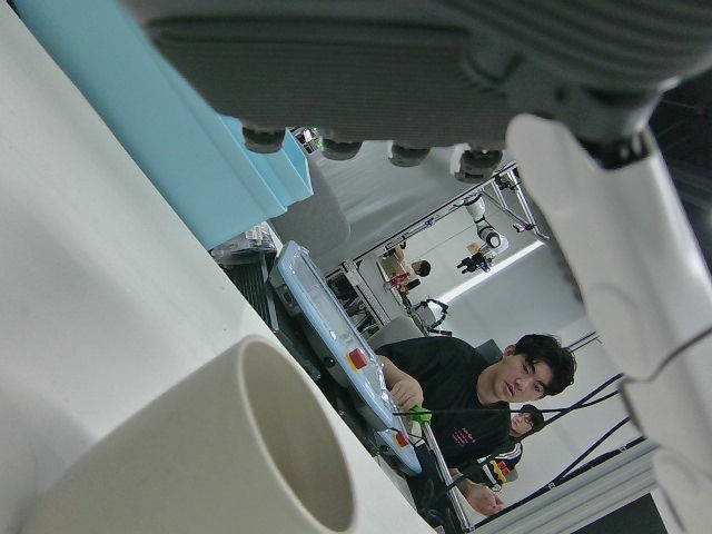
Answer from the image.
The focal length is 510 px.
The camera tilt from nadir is 84°.
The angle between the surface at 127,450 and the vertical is 3°.
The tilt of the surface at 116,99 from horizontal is 88°.
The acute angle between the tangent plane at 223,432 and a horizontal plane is 89°.
